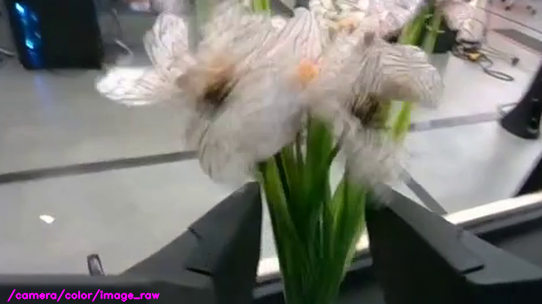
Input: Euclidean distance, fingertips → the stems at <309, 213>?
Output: Distance is 5 millimeters.
